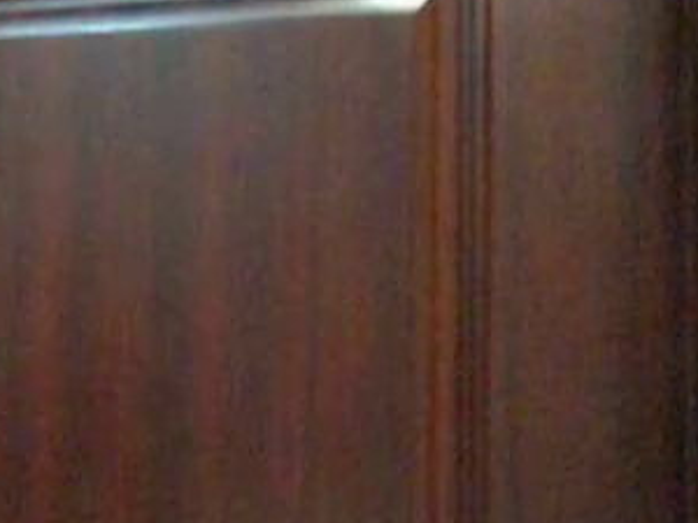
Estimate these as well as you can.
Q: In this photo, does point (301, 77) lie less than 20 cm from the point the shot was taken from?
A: No.
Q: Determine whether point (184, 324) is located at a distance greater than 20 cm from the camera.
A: Yes.
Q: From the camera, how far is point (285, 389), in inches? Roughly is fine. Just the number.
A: 20
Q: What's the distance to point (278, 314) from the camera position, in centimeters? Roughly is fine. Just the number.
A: 51
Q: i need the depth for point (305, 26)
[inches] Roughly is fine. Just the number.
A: 21
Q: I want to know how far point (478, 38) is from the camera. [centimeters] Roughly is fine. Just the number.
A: 52
